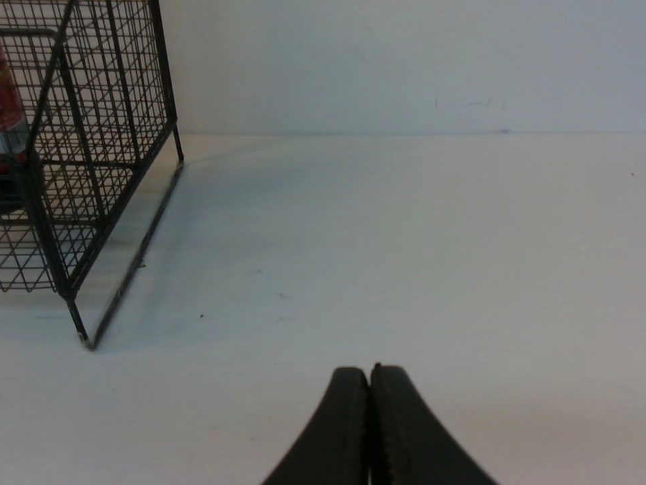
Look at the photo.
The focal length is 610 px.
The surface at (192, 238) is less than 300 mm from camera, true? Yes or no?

no

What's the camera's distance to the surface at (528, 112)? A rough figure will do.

That's 548 mm.

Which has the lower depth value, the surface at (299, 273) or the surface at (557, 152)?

The surface at (299, 273) is nearer the lens.

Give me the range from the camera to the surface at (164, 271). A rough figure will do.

The camera is 399 mm from the surface at (164, 271).

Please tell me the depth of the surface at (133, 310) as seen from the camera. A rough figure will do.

Approximately 368 mm.

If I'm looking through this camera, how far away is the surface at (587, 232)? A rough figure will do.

The depth is 422 mm.

